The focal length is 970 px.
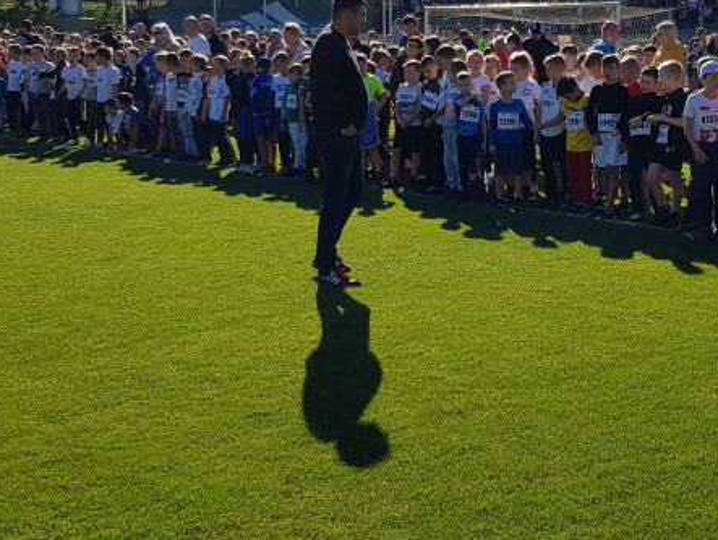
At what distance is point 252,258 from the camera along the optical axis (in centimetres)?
905

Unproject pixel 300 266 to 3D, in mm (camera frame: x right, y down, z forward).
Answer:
(-476, -44, 8662)

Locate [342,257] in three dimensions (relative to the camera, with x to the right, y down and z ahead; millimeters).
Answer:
(-125, -131, 9075)

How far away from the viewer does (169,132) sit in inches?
649

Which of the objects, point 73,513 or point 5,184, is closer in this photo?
point 73,513

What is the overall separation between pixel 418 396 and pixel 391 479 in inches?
39.6

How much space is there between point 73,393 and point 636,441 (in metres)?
3.17

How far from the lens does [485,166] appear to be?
11987 millimetres

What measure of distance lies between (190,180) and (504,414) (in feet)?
31.4

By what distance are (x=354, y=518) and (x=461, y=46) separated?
37.5 feet

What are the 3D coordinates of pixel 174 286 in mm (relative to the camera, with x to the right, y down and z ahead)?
(-1422, 103, 8152)

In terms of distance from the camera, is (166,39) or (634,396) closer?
(634,396)

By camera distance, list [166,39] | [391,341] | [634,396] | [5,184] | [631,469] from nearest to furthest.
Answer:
[631,469], [634,396], [391,341], [5,184], [166,39]

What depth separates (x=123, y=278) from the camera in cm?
849

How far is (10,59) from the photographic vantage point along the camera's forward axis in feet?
68.4

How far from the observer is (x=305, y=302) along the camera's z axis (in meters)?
7.57

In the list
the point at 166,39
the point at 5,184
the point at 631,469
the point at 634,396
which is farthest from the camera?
the point at 166,39

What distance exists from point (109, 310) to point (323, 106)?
220 centimetres

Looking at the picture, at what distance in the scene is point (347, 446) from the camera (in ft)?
16.4

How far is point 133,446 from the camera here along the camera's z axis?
5.17 m

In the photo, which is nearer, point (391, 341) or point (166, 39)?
point (391, 341)

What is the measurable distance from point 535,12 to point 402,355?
105 ft

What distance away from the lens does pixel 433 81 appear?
12379 millimetres
